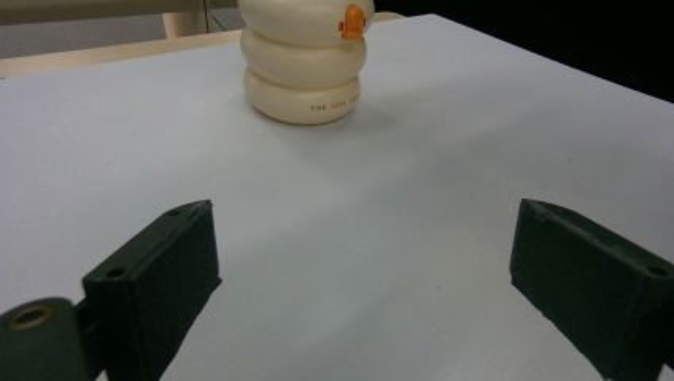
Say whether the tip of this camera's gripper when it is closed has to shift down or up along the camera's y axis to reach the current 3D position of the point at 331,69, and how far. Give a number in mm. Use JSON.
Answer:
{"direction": "up", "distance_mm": 95}

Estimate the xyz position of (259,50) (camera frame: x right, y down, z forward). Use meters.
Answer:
(-0.055, -0.102, 0.250)

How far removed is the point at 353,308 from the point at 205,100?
0.738ft

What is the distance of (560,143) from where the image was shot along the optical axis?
0.317 meters

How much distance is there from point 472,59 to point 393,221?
33.7 cm

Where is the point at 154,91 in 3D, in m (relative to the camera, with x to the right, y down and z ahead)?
(-0.159, -0.087, 0.301)

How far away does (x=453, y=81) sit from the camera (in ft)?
1.298

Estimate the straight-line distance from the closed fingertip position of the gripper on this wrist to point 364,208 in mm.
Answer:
113

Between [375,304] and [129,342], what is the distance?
0.430ft

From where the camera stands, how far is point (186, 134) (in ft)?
0.854

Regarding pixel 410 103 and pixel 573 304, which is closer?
pixel 573 304

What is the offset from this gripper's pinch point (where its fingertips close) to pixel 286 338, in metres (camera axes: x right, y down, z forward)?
(-0.033, 0.061, 0.043)

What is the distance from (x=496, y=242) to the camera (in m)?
0.217

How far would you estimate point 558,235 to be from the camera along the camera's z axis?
0.082m

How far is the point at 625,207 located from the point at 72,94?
448mm

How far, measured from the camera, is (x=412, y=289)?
183mm

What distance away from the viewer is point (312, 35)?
23.1 centimetres

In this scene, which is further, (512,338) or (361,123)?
(361,123)

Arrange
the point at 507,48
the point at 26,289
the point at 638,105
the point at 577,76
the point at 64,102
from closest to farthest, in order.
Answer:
the point at 26,289 → the point at 64,102 → the point at 638,105 → the point at 577,76 → the point at 507,48

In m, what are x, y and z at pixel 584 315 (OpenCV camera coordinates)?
(0.055, 0.028, 0.075)

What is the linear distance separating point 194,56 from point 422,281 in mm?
328

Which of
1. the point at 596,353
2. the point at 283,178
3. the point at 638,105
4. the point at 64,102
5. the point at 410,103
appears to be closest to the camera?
the point at 596,353

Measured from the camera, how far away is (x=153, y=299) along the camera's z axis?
64 mm

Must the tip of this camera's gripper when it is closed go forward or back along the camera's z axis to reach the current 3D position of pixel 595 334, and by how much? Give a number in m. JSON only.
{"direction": "back", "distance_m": 0.040}

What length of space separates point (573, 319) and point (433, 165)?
199 millimetres

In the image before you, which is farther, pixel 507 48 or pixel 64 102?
pixel 507 48

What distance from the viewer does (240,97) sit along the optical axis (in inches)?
12.29
